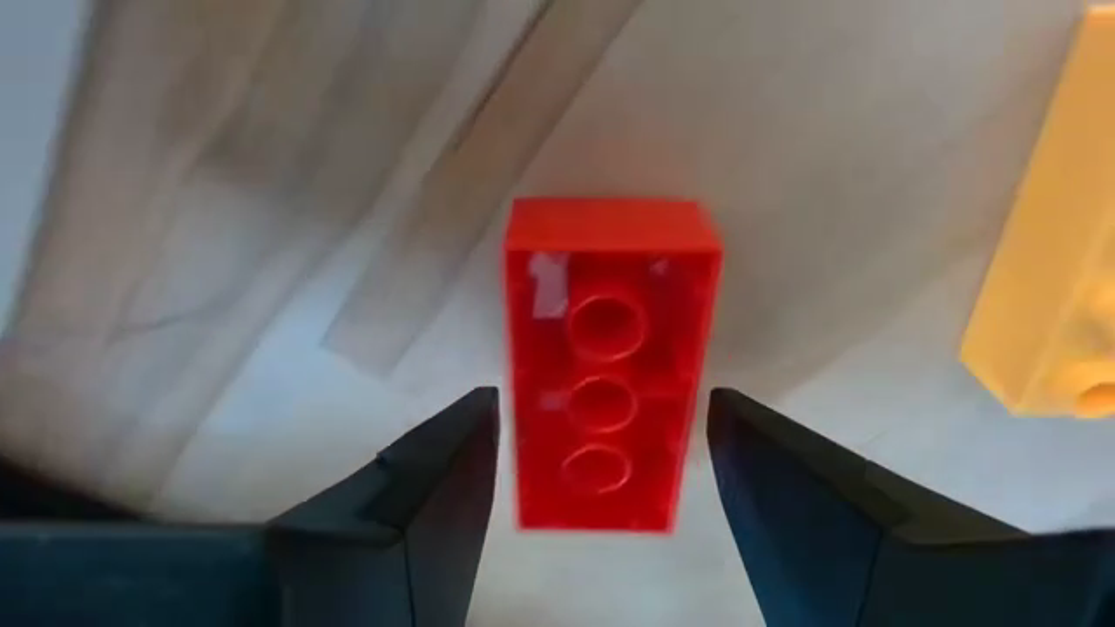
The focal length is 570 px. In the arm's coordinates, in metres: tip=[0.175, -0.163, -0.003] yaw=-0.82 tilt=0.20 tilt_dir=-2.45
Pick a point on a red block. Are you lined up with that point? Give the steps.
Red block: pixel (610, 258)
Where the gripper would land: (613, 417)
Offset right in the image ≈ -0.002 m
Offset up in the image ≈ 0.035 m
Image right, in the arm's axes = (cos(yaw), sin(yaw)) = (cos(-0.82), sin(-0.82)) = (0.682, -0.731)
Image up, in the arm's axes = (-sin(yaw), cos(yaw)) = (0.731, 0.682)
Move = offset right × image right + offset up × image up = -0.002 × (0.682, -0.731) + 0.035 × (0.731, 0.682) = (0.024, 0.025) m
New position = tip + move = (0.175, -0.163) + (0.024, 0.025) = (0.199, -0.138) m
Length of the move = √(0.024² + 0.025²) = 0.035 m
Lined up (within 0.02 m)? 0.035 ≥ 0.02, so no
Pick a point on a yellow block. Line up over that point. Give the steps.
Yellow block: pixel (1039, 338)
Where the gripper would land: (613, 417)
Offset right in the image ≈ 0.079 m
Offset up in the image ≈ 0.015 m
Image right, in the arm's axes = (cos(yaw), sin(yaw)) = (cos(-0.82), sin(-0.82)) = (0.682, -0.731)
Image up, in the arm's axes = (-sin(yaw), cos(yaw)) = (0.731, 0.682)
Move = offset right × image right + offset up × image up = 0.079 × (0.682, -0.731) + 0.015 × (0.731, 0.682) = (0.065, -0.048) m
New position = tip + move = (0.175, -0.163) + (0.065, -0.048) = (0.240, -0.211) m
Length of the move = √(0.065² + (-0.048)²) = 0.081 m
Lined up before moving (within 0.02 m)? 0.081 ≥ 0.02, so no
